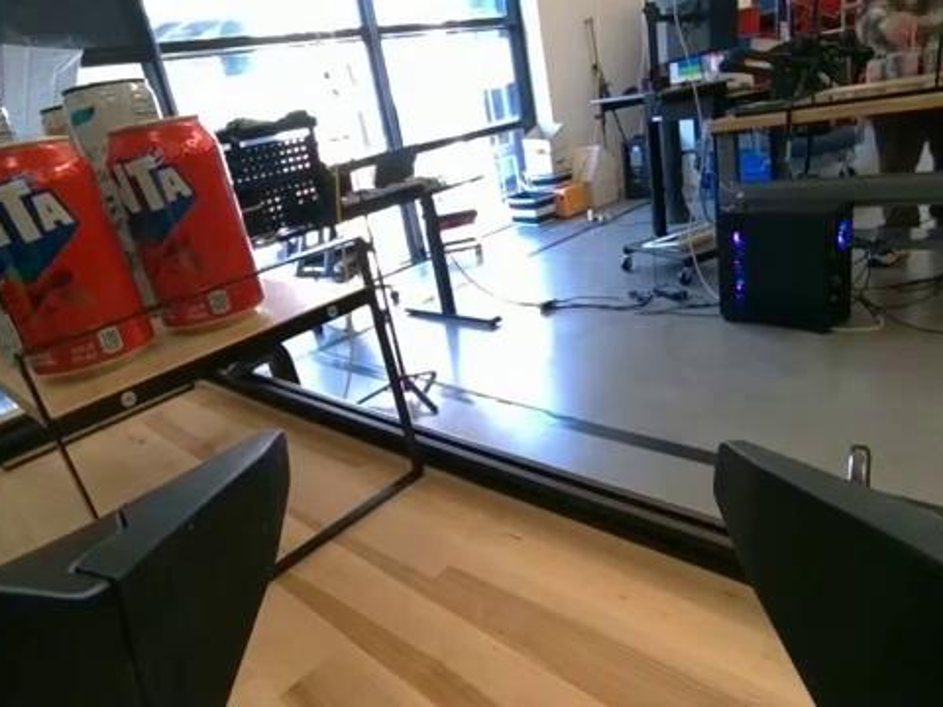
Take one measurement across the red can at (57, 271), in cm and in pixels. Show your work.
Real span: about 11.7 cm
Opposite edges: (9, 145), (93, 365)
Span in pixels = sqrt((93 - 9)^2 + (365 - 145)^2) = 235 px
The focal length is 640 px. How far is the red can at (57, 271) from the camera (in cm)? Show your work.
Distance from the camera = focal length * real span / span in pixels = 640 * 11.7 / 235 = 31.9 cm
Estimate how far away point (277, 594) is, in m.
0.38
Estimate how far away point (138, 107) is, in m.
0.42
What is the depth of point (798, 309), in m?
2.79
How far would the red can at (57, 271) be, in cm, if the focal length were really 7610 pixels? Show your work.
Distance from the camera = focal length * real span / span in pixels = 7610 * 11.7 / 235 = 378.9 cm
